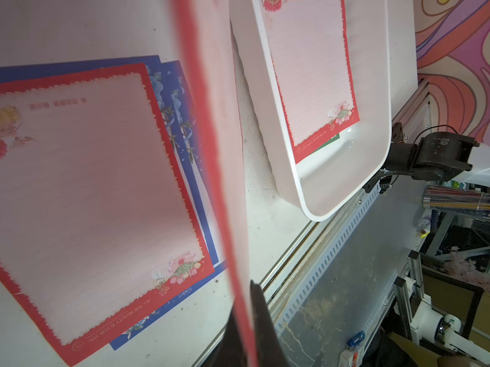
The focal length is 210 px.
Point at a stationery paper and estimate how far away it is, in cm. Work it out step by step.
Location: (73, 213)
Edge pixels: (28, 79), (113, 338)
Apparent size = √((113 - 28)² + (338 - 79)²) = 273 px
Physical size ≈ 24.9 cm
Distance from the camera = focal length · physical size / apparent size = 210 · 24.9 / 273 = 19.2 cm
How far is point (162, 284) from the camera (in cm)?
25.0
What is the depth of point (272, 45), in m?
0.282
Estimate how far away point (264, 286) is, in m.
0.352
